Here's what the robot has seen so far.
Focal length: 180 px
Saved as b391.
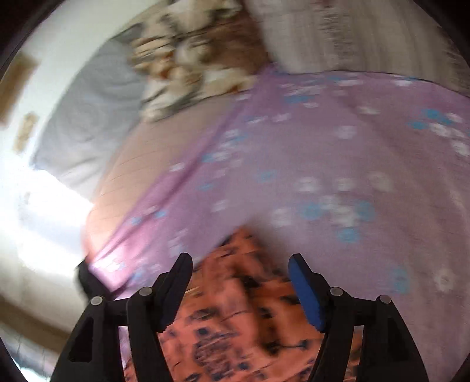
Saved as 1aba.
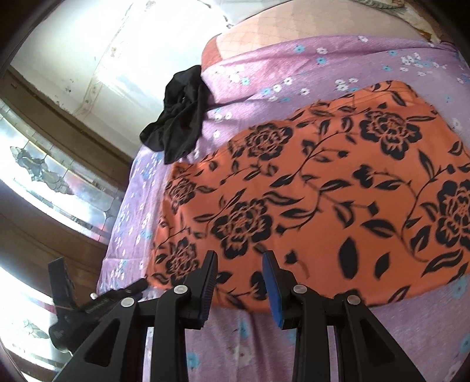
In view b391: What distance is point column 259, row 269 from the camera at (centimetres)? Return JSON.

{"value_cm": 18.5}

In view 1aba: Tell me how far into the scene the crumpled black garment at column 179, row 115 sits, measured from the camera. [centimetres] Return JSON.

{"value_cm": 44.1}

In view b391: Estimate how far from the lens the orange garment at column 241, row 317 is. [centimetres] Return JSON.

{"value_cm": 16.5}

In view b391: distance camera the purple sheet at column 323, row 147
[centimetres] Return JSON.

{"value_cm": 21.7}

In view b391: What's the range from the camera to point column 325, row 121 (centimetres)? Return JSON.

{"value_cm": 23.2}

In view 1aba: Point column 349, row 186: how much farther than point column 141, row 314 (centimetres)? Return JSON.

{"value_cm": 8.5}

